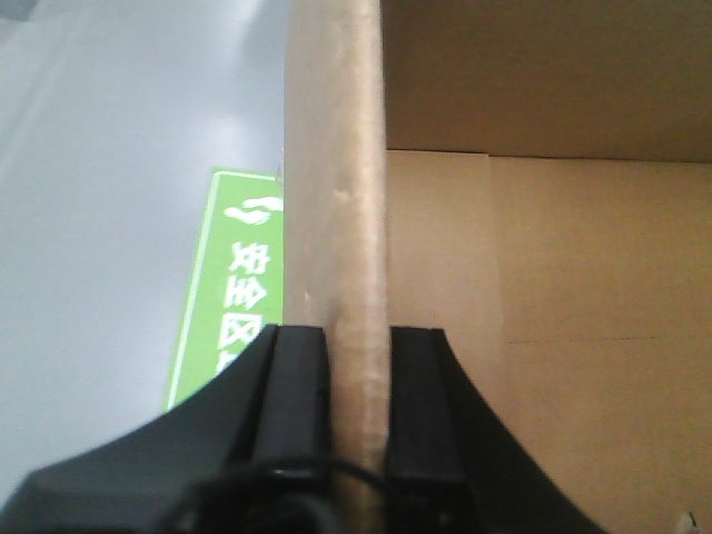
Pixel (389, 478) — depth?
A) 10.9 cm B) 7.6 cm
B
Pixel (583, 129) — depth?
A) 16.5 cm B) 33.2 cm
B
Pixel (661, 63) — depth?
A) 28.4 cm B) 19.0 cm
A
Pixel (635, 205) — depth?
A) 38.9 cm B) 18.4 cm C) 8.7 cm D) 82.5 cm
A
Pixel (282, 481) — depth?
A) 31.9 cm B) 15.3 cm C) 3.5 cm D) 7.3 cm
D
Pixel (688, 286) — depth?
A) 163.4 cm B) 339.9 cm C) 37.7 cm D) 78.5 cm
C
How far is pixel (487, 309) away from pixel (282, 481)?
A) 51.6 cm B) 29.3 cm
B
Camera distance of pixel (487, 309)?
A) 75.8 cm B) 34.8 cm
B
